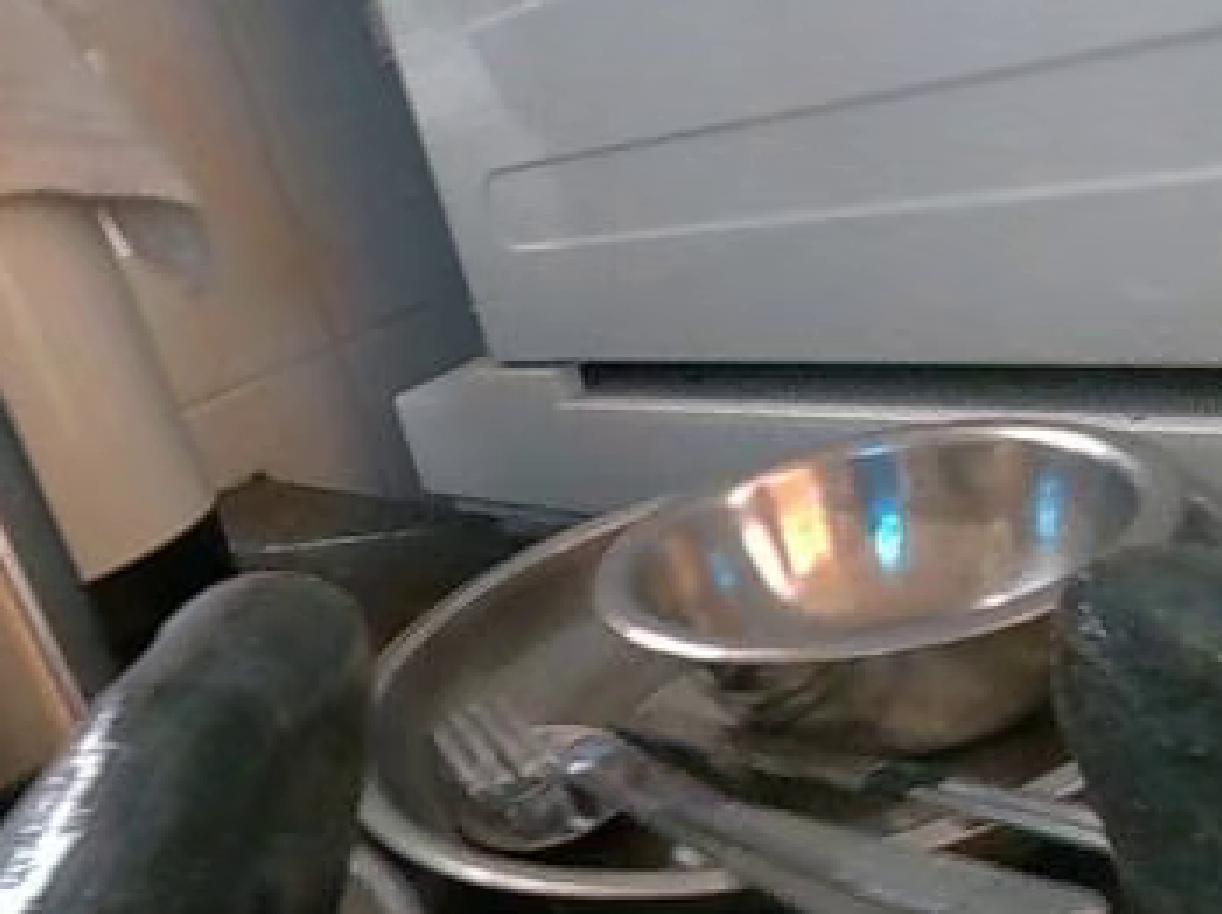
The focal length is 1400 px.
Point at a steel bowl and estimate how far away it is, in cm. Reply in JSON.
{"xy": [866, 590], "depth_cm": 32.1}
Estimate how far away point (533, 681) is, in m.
0.35
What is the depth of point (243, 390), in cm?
66.2
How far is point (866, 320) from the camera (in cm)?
41.6
